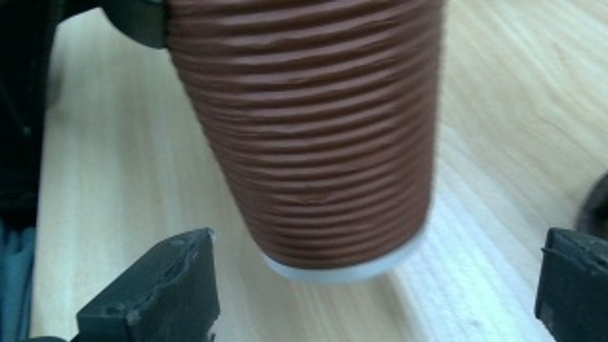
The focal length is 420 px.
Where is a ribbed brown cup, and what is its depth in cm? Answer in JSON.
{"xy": [308, 73], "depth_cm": 8.4}
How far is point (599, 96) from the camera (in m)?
0.242
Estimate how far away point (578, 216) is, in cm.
20.1
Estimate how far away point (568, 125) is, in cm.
23.4
